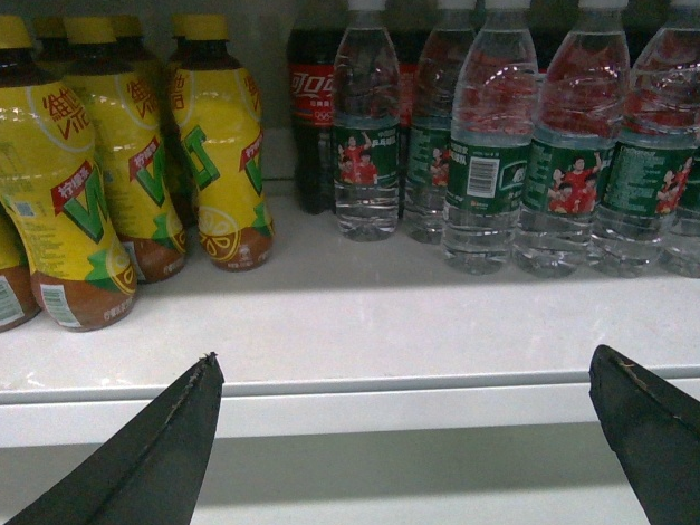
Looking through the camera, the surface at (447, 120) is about 0.39 m away.
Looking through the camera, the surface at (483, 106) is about 0.34 m away.
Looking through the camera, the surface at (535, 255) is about 0.39 m away.
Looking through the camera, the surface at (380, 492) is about 0.47 m away.
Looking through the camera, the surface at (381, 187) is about 0.43 m away.
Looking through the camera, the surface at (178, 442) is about 0.08 m away.
